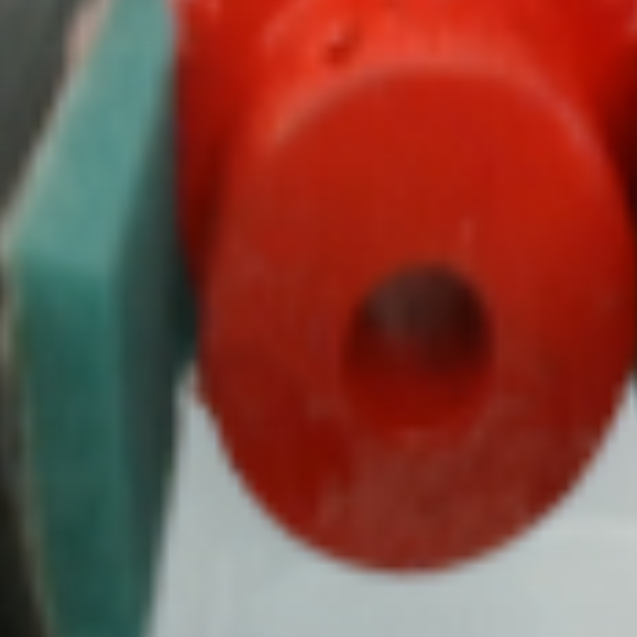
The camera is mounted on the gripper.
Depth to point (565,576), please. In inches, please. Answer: 11.6 inches.
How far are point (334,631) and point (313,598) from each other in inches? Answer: 0.7 inches.
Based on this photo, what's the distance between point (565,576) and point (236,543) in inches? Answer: 4.9 inches.
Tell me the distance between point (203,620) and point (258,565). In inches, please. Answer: 1.3 inches.
